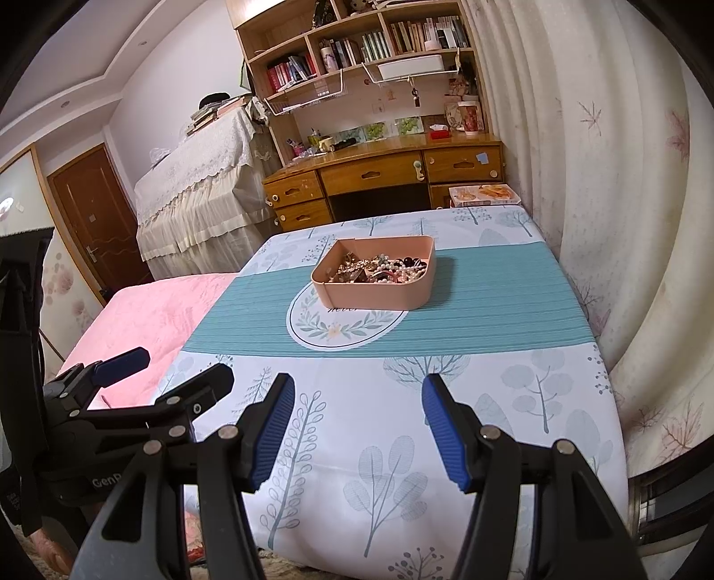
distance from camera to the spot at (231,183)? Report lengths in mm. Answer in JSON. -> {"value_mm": 1287}
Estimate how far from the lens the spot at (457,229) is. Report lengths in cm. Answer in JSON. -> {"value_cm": 50.1}
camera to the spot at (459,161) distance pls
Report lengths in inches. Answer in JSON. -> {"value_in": 38.4}
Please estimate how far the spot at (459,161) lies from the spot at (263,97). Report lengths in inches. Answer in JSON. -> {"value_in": 45.3}
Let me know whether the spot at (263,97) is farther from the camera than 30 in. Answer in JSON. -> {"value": true}
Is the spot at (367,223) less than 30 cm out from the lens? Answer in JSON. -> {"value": false}
